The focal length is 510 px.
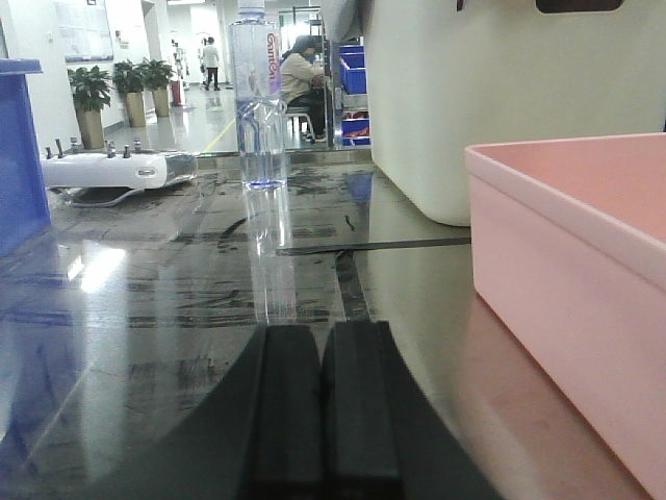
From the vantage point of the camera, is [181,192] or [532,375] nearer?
[532,375]

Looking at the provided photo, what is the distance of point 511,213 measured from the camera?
0.29 m

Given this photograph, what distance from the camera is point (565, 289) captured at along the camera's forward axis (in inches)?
9.39

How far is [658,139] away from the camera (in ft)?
1.15

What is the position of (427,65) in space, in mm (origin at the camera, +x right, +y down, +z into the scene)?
(93, -142, 452)

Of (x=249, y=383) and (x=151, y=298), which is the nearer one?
(x=249, y=383)

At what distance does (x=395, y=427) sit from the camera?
77 mm

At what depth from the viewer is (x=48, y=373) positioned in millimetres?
285

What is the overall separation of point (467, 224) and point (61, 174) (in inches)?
17.83

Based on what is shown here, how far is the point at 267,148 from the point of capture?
2.130 ft

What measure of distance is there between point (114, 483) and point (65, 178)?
60.3 centimetres

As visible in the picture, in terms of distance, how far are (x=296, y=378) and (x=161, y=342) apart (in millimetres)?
245

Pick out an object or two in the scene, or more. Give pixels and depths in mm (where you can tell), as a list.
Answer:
- white remote controller (116,172): 593 mm
- water bottle (261,99)

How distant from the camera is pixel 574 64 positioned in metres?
0.41

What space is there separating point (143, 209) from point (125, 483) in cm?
55.2

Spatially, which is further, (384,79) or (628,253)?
(384,79)

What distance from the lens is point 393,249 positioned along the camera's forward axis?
0.45 m

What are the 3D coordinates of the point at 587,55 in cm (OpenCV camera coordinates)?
(21.0, -13.5, 40.7)
